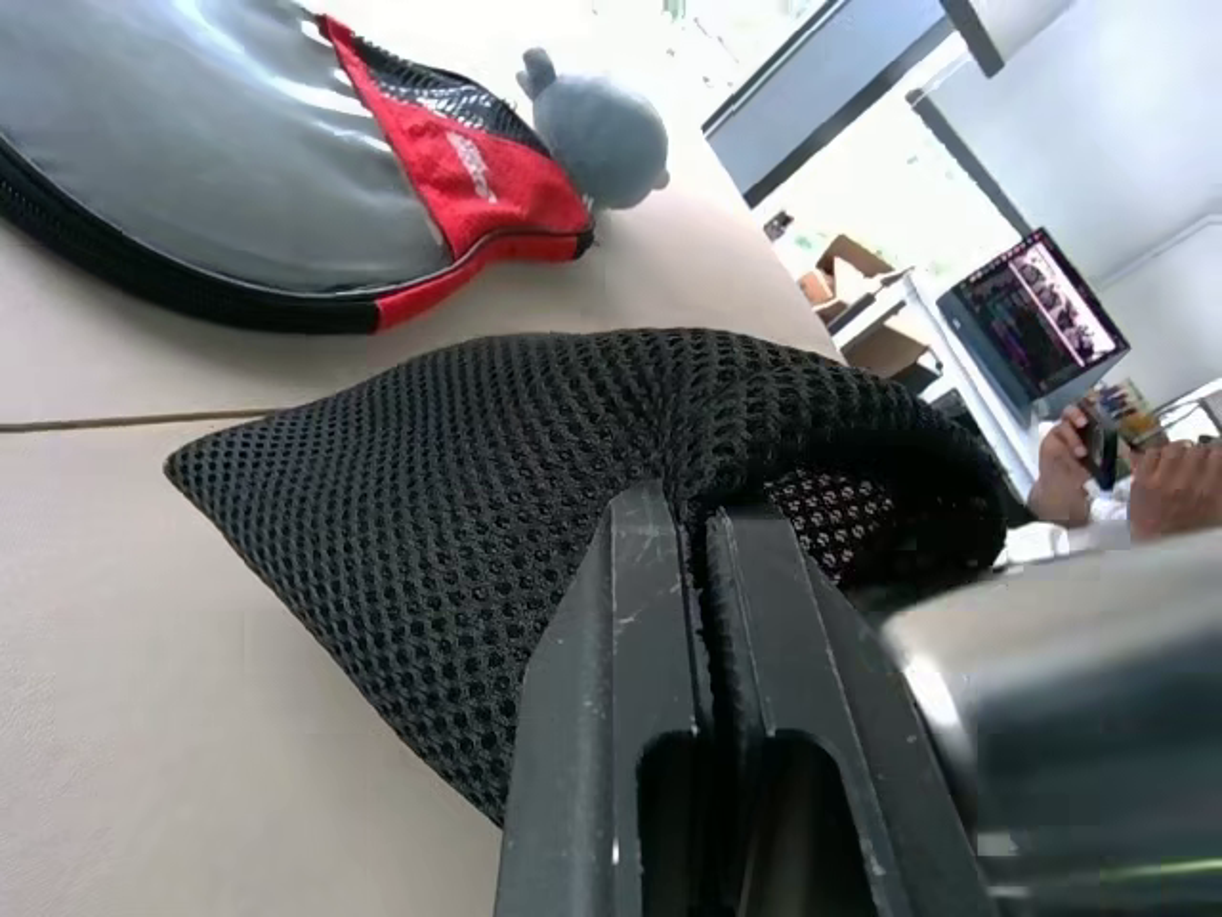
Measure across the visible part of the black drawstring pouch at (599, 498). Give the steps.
Physical size ~ 9.9 cm
Edges: (323, 645), (847, 367)
Size in the image = sqrt((847 - 323)**2 + (645 - 367)**2) = 593 px
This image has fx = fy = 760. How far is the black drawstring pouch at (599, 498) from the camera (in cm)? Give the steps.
Depth = focal length * physical size / size in the image = 760 * 9.9 / 593 = 12.7 cm
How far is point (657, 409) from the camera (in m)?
0.117
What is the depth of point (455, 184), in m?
0.330
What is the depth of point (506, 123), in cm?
39.4
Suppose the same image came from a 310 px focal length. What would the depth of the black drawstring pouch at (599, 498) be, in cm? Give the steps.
Depth = focal length * physical size / size in the image = 310 * 9.9 / 593 = 5.2 cm
